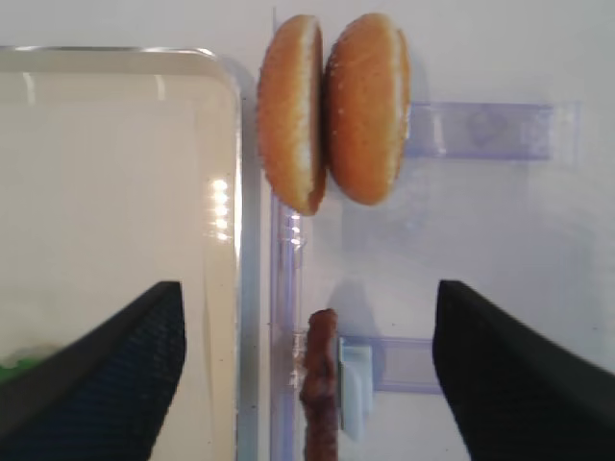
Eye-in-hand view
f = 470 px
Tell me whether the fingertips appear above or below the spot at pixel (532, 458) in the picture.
above
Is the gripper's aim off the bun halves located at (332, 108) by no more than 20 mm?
no
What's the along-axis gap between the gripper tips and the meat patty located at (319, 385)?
approx. 6.4 cm
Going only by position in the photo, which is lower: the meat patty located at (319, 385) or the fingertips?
the meat patty located at (319, 385)
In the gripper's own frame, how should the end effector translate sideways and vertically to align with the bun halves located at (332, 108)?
1.1 cm right and 3.6 cm up
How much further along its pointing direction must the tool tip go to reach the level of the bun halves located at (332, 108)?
approx. 11.1 cm
